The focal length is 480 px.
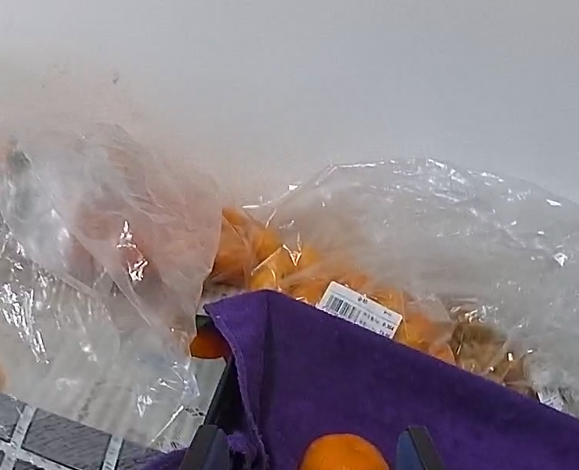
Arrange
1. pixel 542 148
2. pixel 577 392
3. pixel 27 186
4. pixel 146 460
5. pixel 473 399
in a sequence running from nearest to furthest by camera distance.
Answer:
pixel 146 460 → pixel 27 186 → pixel 473 399 → pixel 577 392 → pixel 542 148

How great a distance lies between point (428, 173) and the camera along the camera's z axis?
34.1cm

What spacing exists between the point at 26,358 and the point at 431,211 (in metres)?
0.300

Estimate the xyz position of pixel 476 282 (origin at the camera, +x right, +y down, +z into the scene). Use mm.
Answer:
(156, 37, 378)

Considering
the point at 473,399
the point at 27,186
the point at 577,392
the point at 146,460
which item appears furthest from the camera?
the point at 577,392

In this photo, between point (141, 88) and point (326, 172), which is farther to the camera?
point (141, 88)

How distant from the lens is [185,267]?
267 millimetres

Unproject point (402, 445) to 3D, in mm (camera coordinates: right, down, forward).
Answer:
(26, 49, 101)

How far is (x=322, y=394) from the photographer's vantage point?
272 millimetres

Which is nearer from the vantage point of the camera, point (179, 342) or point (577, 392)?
point (179, 342)

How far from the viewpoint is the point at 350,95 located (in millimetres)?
377

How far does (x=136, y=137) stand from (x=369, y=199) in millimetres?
204

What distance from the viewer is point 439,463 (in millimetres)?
89

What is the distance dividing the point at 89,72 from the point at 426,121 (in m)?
0.288

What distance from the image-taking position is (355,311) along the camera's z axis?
0.328 metres

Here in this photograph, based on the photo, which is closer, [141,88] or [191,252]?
[191,252]

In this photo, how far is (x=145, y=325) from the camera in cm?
23.0

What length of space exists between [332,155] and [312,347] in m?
0.175

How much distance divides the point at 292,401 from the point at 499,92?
300 mm

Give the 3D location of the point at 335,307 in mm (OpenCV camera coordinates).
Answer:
(32, 50, 329)

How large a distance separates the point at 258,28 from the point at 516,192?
9.99 inches

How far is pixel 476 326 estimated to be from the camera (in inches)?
14.43

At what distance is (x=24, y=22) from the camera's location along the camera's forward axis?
1.170 ft
